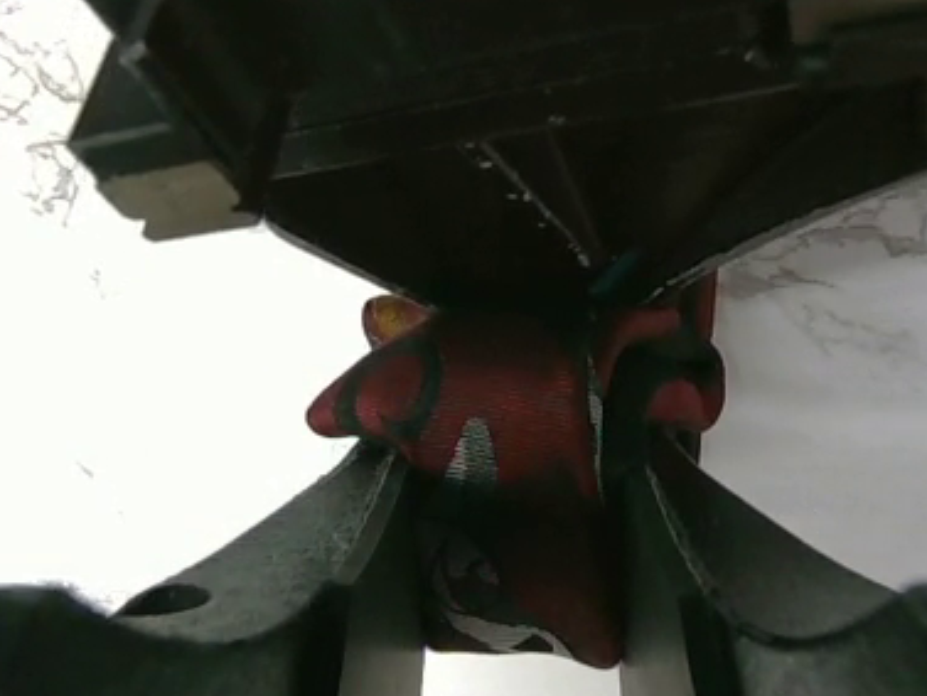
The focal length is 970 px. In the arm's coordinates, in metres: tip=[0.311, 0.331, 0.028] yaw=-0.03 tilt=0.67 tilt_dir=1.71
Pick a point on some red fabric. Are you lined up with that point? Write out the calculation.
Red fabric: at (480, 399)
Going straight down, the gripper lands at: (521, 415)
Gap right in the image ≈ 0.001 m
Gap up in the image ≈ 0.015 m
Image right, in the arm's axes = (cos(yaw), sin(yaw)) = (cos(-0.03), sin(-0.03)) = (1.000, -0.030)
Image up, in the arm's axes = (-sin(yaw), cos(yaw)) = (0.030, 1.000)
Move = gap right × image right + gap up × image up = 0.001 × (1.000, -0.030) + 0.015 × (0.030, 1.000) = (0.001, 0.015) m
Goal = tip + move = (0.311, 0.331) + (0.001, 0.015) = (0.312, 0.346) m
Distance to move = √(0.001² + 0.015²) = 0.015 m
Lined up (within 0.02 m)? 0.015 < 0.02, so yes
